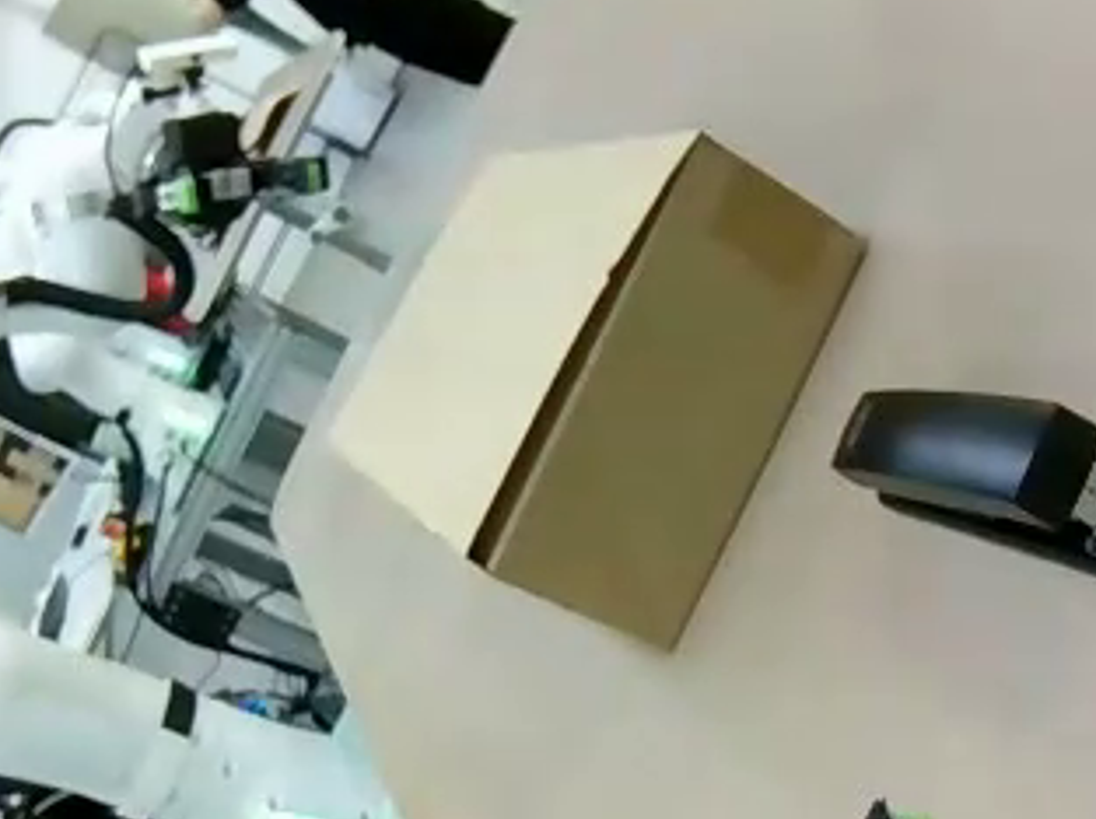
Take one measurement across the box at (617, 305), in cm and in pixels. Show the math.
Real span ≈ 17.7 cm
Edge pixels: (487, 567), (701, 138)
Span in the image = √((701 - 487)² + (567 - 138)²) = 479 px
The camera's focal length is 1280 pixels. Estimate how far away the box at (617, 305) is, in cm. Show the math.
Distance from the camera = focal length · real span / span in the image = 1280 · 17.7 / 479 = 47.3 cm
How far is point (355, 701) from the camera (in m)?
0.780
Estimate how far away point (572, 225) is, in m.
0.517
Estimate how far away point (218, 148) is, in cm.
98.9
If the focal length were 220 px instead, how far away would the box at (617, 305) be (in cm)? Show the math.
Distance from the camera = focal length · real span / span in the image = 220 · 17.7 / 479 = 8.1 cm
